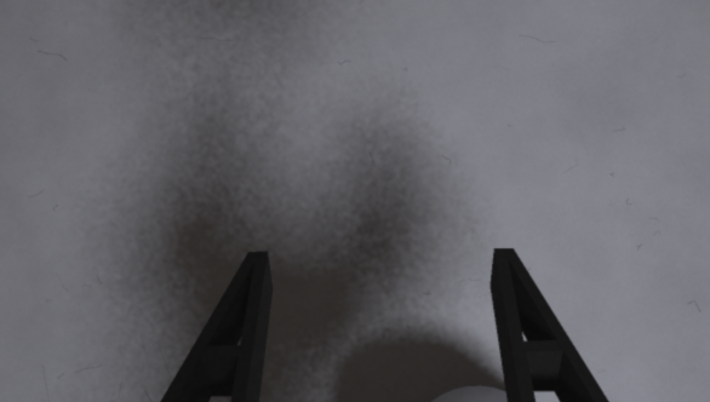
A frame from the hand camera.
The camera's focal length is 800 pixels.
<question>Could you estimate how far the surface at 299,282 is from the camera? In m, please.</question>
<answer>around 0.377 m</answer>
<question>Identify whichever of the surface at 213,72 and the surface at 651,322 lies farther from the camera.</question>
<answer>the surface at 213,72</answer>
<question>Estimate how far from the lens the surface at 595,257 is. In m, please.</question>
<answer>around 0.352 m</answer>
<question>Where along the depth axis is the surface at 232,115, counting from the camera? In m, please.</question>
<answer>around 0.394 m</answer>
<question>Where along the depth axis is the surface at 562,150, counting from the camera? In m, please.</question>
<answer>around 0.361 m</answer>
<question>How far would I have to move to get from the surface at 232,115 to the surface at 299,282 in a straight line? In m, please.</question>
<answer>around 0.089 m</answer>
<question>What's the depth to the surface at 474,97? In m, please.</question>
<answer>around 0.372 m</answer>
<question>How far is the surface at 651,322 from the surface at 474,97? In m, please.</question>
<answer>around 0.128 m</answer>
